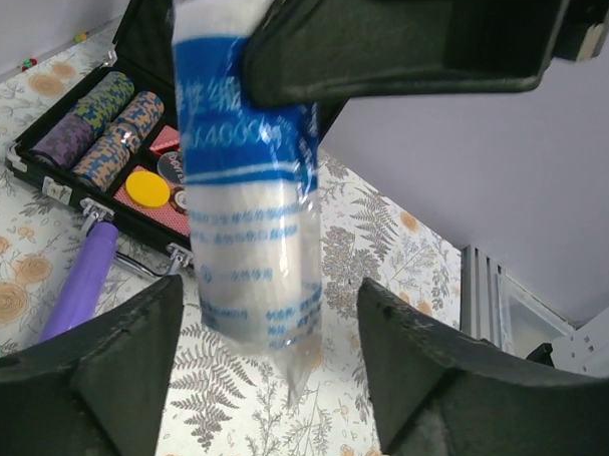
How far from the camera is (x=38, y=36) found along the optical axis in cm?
52.1

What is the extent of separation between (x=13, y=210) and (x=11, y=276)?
0.237 ft

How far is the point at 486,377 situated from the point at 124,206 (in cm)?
42.1

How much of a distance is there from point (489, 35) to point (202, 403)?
388mm

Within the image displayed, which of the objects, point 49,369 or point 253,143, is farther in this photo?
point 253,143

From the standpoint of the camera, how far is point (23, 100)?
479 mm

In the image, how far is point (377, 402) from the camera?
11.9 centimetres

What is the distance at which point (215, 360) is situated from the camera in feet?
1.428

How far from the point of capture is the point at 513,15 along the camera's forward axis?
114 mm

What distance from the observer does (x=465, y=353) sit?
84 millimetres

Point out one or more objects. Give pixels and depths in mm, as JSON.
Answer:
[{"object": "bandage roll", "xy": [252, 187], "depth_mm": 100}]

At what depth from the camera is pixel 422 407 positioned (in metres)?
0.085

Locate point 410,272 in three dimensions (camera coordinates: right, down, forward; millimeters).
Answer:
(168, 71, 704)

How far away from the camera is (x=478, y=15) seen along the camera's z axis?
0.116m

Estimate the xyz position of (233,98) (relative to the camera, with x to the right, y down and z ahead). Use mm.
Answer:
(-16, -28, 94)

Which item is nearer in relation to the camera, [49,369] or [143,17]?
[49,369]

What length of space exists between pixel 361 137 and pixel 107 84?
0.427 metres
